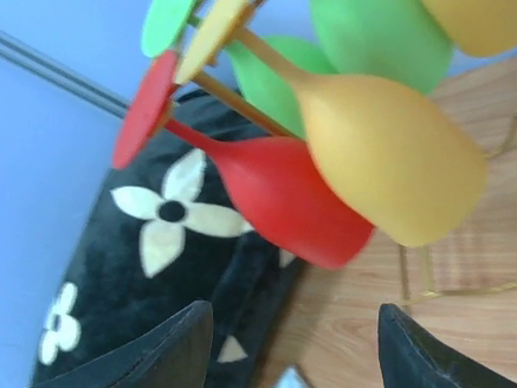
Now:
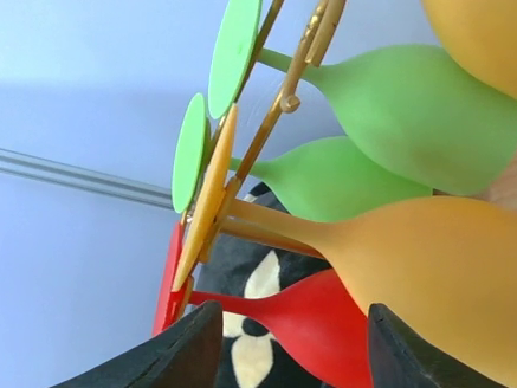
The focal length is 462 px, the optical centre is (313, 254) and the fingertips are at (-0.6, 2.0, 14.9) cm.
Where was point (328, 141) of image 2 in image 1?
[292, 40]
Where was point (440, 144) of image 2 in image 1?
[389, 55]
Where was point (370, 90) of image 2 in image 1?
out of view
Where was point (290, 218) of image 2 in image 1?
[280, 58]
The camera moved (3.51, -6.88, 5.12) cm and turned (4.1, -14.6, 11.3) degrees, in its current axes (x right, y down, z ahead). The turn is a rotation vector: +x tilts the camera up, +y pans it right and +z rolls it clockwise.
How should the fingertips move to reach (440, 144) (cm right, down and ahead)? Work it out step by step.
Same point in image 1: (389, 55)
Lens distortion: small
Without the rotation = (389, 55) rotated by (-4.1, 14.6, -11.3) degrees = (473, 58)
Disparity in y = 58 - 144 = -86 px
Pixels from centre = 58 - 254 = -196 px
Depth = (focal length * move down - pixels from centre * move ahead) / disparity = (462 * (-6.88) - (-196) * 5.12) / (-86) = (-3178.56 - (-1003.52)) / (-86) = -2175.04 / (-86) = 25.3 cm
Right of the camera = (x - centre x) * depth / focal length = (440 - 313) * 25.3 / 462 = 7.0 cm
Down from the camera = (y - centre y) * depth / focal length = (144 - 254) * 25.3 / 462 = -6.0 cm
Offset = (right, down, depth) - fingertips = (7.0, -6.0, 25.3) - (-0.6, 2.0, 14.9) = (7.6, -8.0, 10.4) cm
Would the fingertips close on that exact spot? no
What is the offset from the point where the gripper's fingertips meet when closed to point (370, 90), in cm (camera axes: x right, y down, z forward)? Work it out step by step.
Same point in image 1: out of view, so can't triangulate
Depth ≈ 24.6 cm
Right of the camera = (x - centre x) * depth / focal length = (370 - 313) * 24.6 / 462 = 3.0 cm
Down from the camera = (y - centre y) * depth / focal length = (90 - 254) * 24.6 / 462 = -8.7 cm
Offset = (right, down, depth) - fingertips = (3.0, -8.7, 24.6) - (-0.6, 2.0, 14.9) = (3.6, -10.7, 9.7) cm
Would the fingertips close on that exact spot? no
